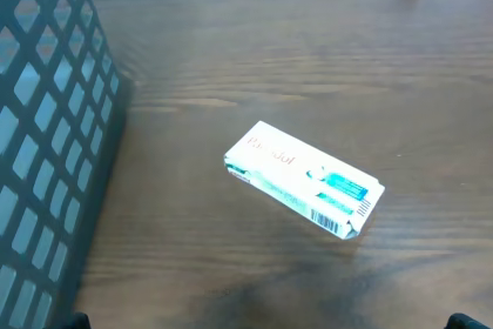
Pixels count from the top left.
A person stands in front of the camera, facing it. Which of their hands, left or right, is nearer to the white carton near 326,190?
Left.

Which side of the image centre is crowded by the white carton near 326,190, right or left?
Right.

